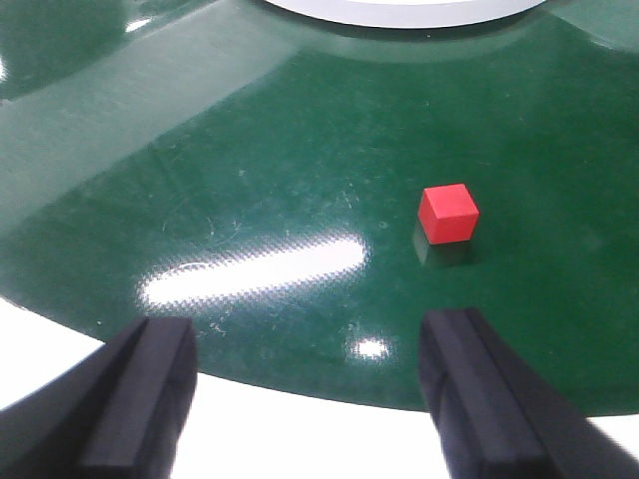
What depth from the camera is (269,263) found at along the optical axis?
1.342 feet

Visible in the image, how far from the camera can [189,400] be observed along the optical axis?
0.111m

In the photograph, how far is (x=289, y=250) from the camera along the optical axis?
0.417 m

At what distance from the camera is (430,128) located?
51.7cm

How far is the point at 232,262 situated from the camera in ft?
1.348

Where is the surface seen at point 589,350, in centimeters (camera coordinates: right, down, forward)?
(20.1, 9.5, 35.6)

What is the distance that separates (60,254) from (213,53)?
32.6cm

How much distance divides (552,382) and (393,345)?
10.9cm

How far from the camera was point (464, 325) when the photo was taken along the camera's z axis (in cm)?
10.7

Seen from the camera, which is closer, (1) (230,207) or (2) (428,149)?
(1) (230,207)

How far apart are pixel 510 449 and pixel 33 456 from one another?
6.7 cm

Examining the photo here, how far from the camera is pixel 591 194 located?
453mm

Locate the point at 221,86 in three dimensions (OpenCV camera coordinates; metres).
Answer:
(-0.102, -0.155, 0.576)

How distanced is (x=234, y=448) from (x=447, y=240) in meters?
0.234

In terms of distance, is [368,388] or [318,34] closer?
[368,388]

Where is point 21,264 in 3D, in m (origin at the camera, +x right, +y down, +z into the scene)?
(-0.239, 0.038, 0.414)

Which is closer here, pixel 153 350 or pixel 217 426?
pixel 153 350

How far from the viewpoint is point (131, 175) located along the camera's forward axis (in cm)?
48.2

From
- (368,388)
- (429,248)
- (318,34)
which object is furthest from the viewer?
(318,34)

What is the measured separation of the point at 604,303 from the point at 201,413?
307 mm

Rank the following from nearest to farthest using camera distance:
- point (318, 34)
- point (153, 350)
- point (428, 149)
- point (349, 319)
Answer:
point (153, 350)
point (349, 319)
point (428, 149)
point (318, 34)

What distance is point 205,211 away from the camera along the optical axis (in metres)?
0.449

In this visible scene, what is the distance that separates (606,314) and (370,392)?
0.624 feet
